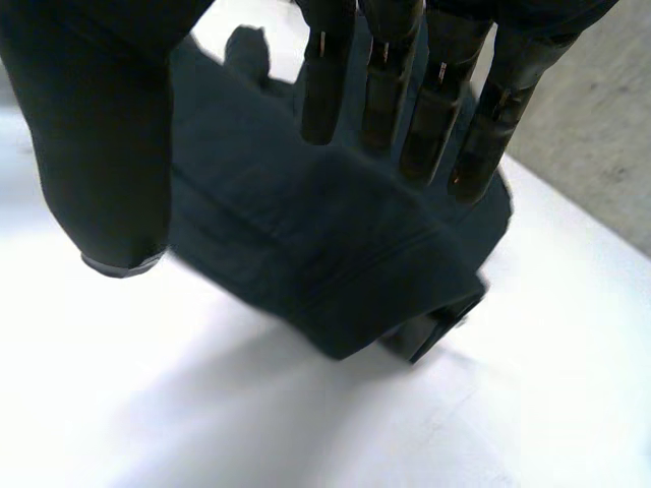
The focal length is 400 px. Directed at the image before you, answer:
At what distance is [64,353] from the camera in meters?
0.185

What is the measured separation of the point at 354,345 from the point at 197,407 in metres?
0.092

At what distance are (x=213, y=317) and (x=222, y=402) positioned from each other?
0.050 meters

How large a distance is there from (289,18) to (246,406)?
0.843 meters

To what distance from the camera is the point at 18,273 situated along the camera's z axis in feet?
0.672

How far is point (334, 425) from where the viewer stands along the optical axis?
8.32 inches

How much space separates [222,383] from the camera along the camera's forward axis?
0.669 feet

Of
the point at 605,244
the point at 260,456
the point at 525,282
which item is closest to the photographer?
the point at 260,456

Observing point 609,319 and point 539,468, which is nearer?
point 539,468

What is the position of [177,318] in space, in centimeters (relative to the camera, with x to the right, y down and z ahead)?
(-7.9, 4.3, 22.0)

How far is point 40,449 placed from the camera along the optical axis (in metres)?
0.157

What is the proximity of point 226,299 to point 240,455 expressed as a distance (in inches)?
3.52

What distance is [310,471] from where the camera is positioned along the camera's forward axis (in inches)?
7.49

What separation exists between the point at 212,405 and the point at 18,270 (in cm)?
12.3

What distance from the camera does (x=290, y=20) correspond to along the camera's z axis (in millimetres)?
830

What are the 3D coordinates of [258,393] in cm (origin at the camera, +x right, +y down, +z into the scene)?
(-3.3, 8.0, 20.8)

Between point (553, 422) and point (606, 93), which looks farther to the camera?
point (606, 93)

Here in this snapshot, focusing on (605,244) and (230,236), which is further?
(605,244)

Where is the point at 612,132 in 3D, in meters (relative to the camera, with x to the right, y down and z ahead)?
(0.435, -0.162, 0.594)

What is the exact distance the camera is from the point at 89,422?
0.170 m

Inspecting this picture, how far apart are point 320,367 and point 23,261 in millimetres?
171

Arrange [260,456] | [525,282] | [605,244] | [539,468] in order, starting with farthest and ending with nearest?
[605,244], [525,282], [539,468], [260,456]

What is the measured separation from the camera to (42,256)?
0.710ft
